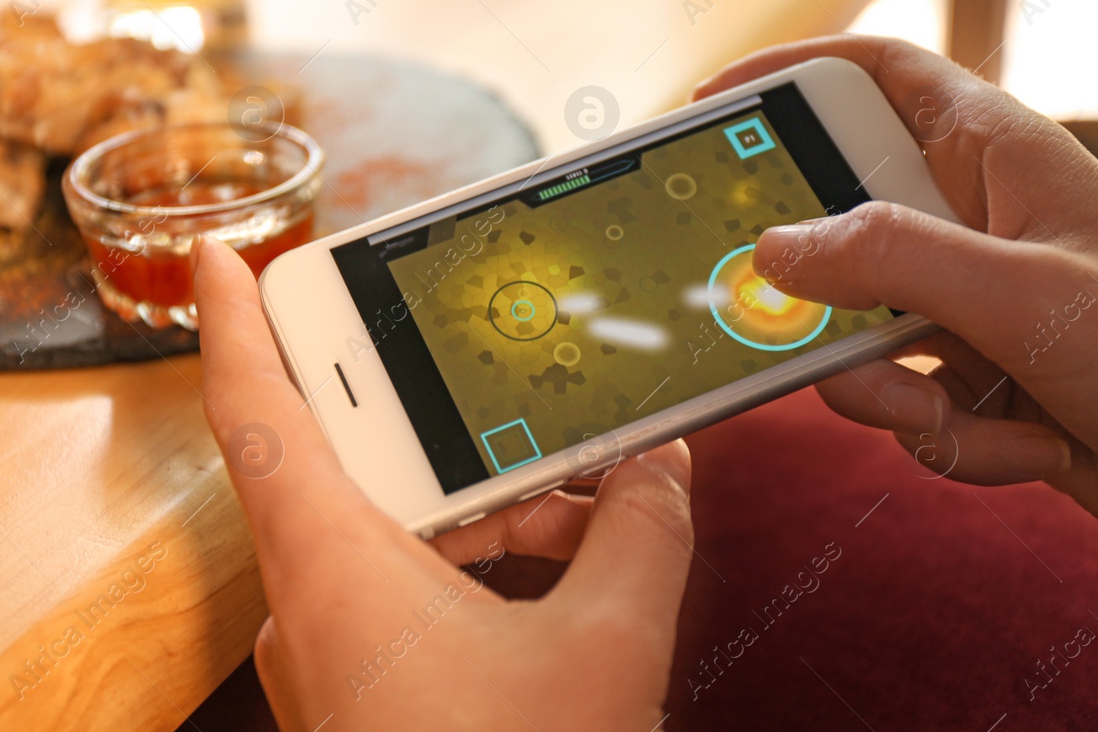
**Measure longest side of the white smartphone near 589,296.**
around 11.3 cm

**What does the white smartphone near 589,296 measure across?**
The white smartphone near 589,296: about 5.2 cm.

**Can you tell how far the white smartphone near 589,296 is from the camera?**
The camera is 23.9 cm from the white smartphone near 589,296.

